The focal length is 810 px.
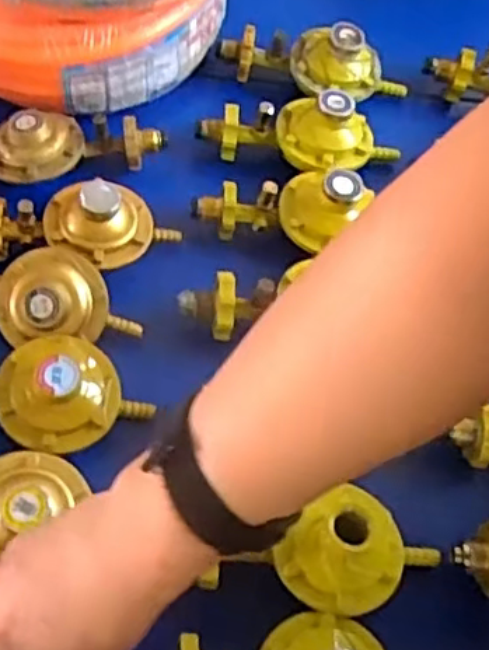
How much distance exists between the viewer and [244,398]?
321 millimetres

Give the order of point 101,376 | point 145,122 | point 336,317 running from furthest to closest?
1. point 145,122
2. point 101,376
3. point 336,317

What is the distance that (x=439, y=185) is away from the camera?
27.7cm

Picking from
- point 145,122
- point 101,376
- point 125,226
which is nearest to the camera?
point 101,376

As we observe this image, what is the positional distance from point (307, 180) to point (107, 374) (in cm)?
23.1

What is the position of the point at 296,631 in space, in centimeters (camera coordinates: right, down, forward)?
(3.0, 17.9, 48.1)

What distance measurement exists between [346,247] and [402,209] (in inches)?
1.02

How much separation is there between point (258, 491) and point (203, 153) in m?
0.412

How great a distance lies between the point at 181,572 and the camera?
1.179 ft

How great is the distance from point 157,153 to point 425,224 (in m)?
0.439

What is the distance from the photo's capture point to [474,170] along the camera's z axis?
0.269m

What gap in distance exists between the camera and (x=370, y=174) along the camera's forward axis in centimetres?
72.2

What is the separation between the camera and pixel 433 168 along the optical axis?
0.924ft

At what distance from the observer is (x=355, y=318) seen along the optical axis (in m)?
0.291

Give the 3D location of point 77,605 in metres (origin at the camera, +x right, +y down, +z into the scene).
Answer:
(-0.078, 0.130, 0.375)

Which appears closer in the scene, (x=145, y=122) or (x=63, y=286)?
(x=63, y=286)

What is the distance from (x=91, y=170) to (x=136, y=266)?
10.9 centimetres

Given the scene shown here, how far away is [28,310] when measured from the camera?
0.559 meters

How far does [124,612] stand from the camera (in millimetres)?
371

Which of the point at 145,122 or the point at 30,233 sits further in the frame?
the point at 145,122

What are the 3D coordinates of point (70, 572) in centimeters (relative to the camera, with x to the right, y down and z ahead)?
(-8.2, 11.6, 37.9)

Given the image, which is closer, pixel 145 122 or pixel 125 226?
pixel 125 226

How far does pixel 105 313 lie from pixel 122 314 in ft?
0.057
